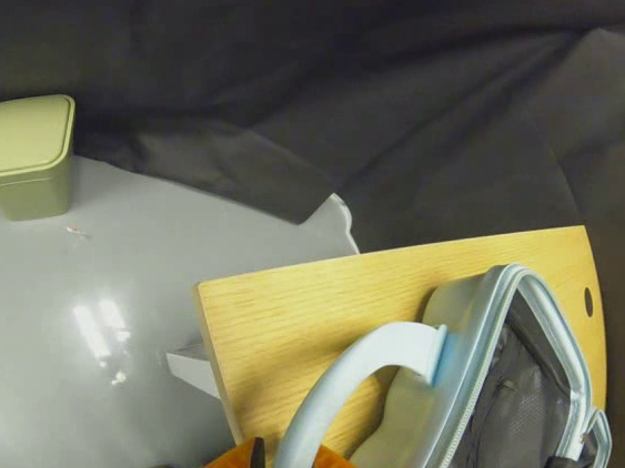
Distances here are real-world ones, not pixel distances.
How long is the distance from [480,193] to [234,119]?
1.860 ft

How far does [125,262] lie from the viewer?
665mm

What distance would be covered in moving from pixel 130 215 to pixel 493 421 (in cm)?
75.5

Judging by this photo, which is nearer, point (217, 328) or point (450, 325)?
point (217, 328)

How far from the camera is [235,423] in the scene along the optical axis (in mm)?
121

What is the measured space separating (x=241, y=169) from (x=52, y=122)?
0.45 metres

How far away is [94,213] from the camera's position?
653 mm

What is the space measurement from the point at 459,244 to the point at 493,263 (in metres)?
0.06

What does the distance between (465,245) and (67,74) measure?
0.58 metres

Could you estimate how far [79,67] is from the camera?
1.269ft

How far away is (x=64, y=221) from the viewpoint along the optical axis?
61.0cm

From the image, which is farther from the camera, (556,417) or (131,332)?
(131,332)

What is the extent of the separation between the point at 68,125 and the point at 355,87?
1.686ft

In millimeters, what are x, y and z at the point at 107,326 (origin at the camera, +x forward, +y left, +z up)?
(599, 410, -192)

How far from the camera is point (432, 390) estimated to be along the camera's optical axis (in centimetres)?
12.9

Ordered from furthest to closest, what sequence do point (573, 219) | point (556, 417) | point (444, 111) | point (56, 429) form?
point (444, 111)
point (573, 219)
point (56, 429)
point (556, 417)

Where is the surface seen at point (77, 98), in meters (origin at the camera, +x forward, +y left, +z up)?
(0.466, 0.379, 0.288)

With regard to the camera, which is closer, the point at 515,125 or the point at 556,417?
the point at 556,417

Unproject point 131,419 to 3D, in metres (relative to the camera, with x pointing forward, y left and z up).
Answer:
(0.557, 0.370, -0.411)

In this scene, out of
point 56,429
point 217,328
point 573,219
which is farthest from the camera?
point 573,219

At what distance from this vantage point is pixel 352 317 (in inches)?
6.74

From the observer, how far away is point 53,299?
55.3 centimetres

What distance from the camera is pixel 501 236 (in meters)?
0.30
